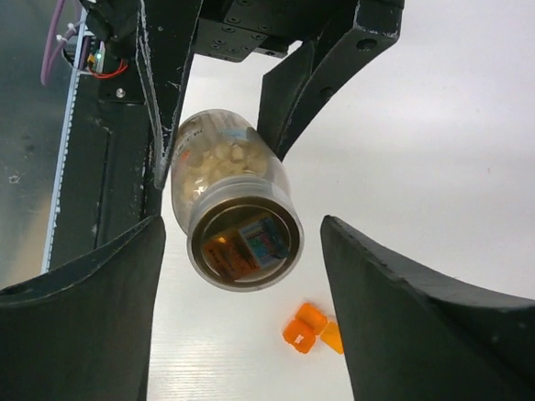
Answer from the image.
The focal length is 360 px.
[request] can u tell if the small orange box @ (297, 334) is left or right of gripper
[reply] right
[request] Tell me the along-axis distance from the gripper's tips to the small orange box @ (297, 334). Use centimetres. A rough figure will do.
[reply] approximately 6 cm
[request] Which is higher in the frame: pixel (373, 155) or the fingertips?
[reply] pixel (373, 155)
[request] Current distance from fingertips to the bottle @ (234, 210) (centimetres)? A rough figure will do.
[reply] approximately 3 cm
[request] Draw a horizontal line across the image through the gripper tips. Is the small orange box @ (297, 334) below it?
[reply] yes
